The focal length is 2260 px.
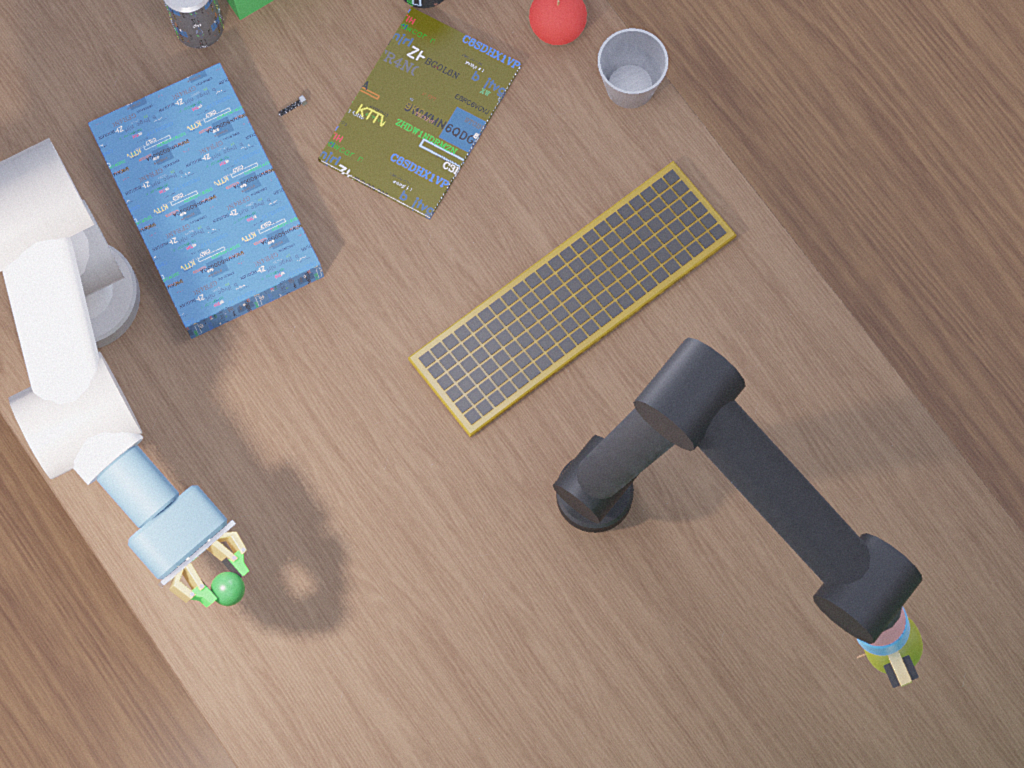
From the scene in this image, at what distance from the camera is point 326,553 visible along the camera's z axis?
2819 millimetres

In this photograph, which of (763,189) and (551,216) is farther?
(763,189)

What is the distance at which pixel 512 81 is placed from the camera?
9.791 ft

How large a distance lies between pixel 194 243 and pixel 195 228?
0.02m

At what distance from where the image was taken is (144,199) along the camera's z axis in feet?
9.48

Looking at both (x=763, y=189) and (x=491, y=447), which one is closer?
(x=491, y=447)

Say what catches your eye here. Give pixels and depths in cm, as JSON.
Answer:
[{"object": "ball", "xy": [228, 588], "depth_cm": 259.6}, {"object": "box", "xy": [206, 200], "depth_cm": 289.0}]

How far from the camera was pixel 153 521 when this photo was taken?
2587mm

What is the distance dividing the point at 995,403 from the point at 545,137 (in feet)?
3.58

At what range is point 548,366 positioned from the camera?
9.394 ft

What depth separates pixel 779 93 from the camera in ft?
12.55

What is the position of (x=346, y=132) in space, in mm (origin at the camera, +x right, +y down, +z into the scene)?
(-217, -329, 2955)

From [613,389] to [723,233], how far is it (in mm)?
249

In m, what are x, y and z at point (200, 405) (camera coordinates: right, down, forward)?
(-0.396, 0.027, 2.872)

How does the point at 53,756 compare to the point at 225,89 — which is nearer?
the point at 225,89

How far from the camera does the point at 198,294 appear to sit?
285.6 cm

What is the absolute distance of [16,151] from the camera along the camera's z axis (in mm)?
2966

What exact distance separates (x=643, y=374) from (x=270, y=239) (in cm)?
50.5
